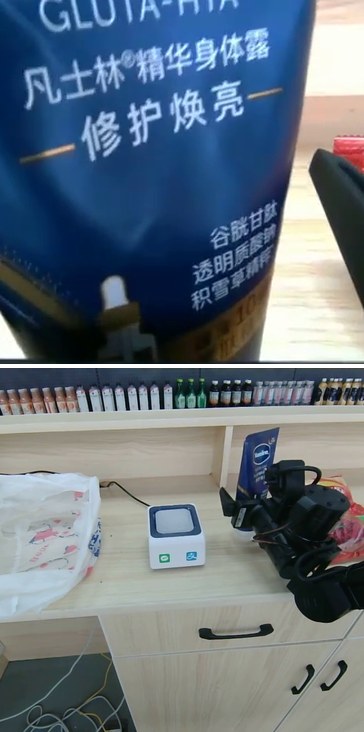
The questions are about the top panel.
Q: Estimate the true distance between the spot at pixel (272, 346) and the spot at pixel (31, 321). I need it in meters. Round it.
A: The distance is about 0.13 m.
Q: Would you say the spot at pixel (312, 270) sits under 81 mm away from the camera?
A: no
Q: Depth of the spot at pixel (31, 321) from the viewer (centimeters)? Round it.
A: I'd estimate 7 cm.
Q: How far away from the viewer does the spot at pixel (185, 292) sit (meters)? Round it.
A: The camera is 0.06 m from the spot at pixel (185, 292).
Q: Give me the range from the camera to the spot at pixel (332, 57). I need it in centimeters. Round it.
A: Looks like 38 cm.
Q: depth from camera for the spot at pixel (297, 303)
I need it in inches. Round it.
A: Maybe 7 in.
